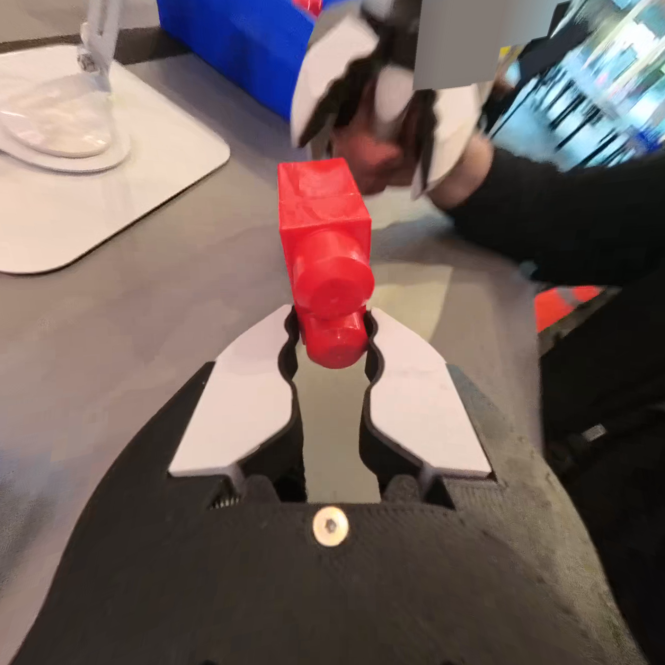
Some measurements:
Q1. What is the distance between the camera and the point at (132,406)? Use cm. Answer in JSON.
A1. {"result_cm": 16.3}

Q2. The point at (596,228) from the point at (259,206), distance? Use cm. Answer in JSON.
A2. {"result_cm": 38.1}

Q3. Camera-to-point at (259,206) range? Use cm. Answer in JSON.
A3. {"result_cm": 27.4}

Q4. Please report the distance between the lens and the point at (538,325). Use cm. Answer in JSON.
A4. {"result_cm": 132.1}

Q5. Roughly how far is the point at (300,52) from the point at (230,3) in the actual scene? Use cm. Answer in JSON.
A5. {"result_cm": 8.3}

